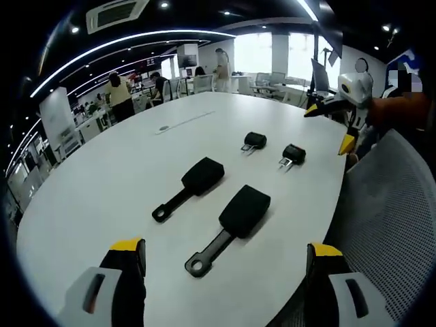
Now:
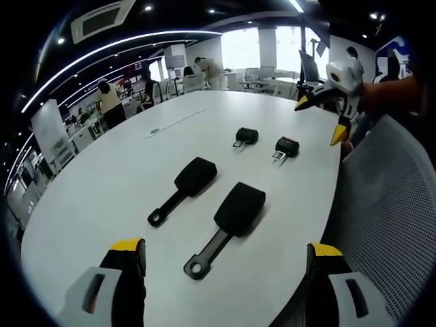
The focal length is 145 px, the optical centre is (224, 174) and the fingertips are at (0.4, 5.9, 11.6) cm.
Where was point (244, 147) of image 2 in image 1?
[252, 151]
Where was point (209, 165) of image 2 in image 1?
[217, 166]
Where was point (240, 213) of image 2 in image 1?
[244, 215]
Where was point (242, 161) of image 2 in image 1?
[250, 164]
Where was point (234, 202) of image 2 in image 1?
[239, 204]
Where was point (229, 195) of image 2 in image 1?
[235, 197]
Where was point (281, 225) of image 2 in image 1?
[283, 230]
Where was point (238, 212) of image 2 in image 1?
[242, 215]
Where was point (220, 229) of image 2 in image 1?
[224, 230]
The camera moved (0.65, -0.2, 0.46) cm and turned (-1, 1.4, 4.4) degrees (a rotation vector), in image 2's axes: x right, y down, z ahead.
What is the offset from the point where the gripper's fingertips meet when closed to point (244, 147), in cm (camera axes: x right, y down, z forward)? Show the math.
In image 1: (252, 151)
Lens distortion: small
Without the rotation = (252, 151) rotated by (1, -1.4, -4.4) degrees = (246, 147)
Parallax in x = 246 - 244 = 2 px, too small to triangulate
Depth ≈ 34.4 cm
Right of the camera = (x - centre x) · depth / focal length = (244 - 224) · 34.4 / 145 = 4.7 cm
Down from the camera = (y - centre y) · depth / focal length = (147 - 174) · 34.4 / 145 = -6.4 cm
From the fingertips = (right, down, depth) - fingertips = (4.7, -6.4, 34.4) - (0.4, 5.9, 11.6) = (4.3, -12.3, 22.8) cm
Would the fingertips close on that exact spot? no
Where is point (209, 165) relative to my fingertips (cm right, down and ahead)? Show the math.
In image 1: (217, 166)
Lens distortion: small
Without the rotation = (217, 166) rotated by (1, -1.4, -4.4) degrees = (213, 164)
Parallax in x = 213 - 209 = 4 px, too small to triangulate
Depth ≈ 25.8 cm
Right of the camera ≈ -2.8 cm
Down from the camera ≈ -1.5 cm
From the fingertips = (right, down, depth) - fingertips = (-2.8, -1.5, 25.8) - (0.4, 5.9, 11.6) = (-3.2, -7.4, 14.2) cm
Would the fingertips close on that exact spot? no
